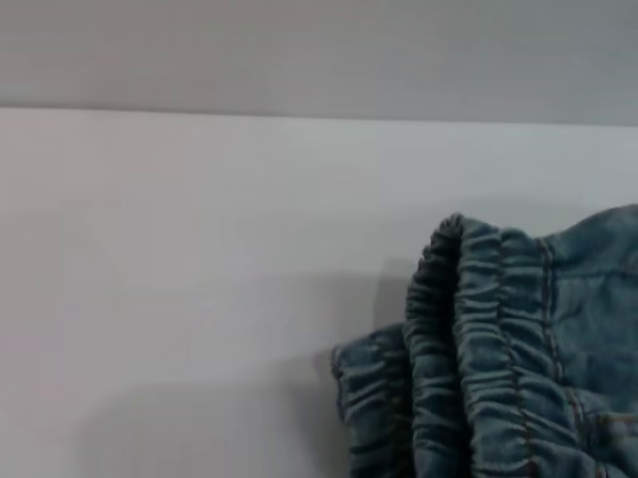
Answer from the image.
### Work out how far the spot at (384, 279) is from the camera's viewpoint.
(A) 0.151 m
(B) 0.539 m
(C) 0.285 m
C

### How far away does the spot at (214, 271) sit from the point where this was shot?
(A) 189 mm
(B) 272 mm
B

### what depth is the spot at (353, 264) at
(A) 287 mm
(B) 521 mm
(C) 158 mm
A

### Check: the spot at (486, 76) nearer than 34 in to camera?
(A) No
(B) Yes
B

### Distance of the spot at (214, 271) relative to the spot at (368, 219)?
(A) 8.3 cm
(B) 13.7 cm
A

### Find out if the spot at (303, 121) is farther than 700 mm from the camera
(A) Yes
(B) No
B

